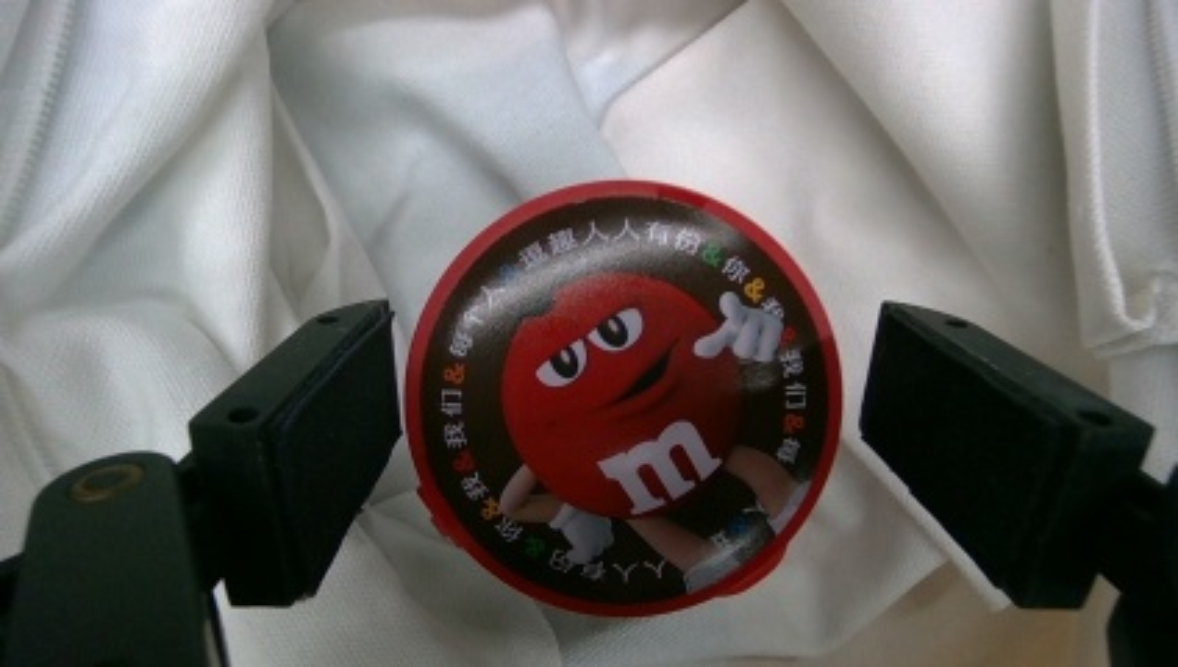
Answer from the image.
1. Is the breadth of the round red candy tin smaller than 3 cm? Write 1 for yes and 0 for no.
0
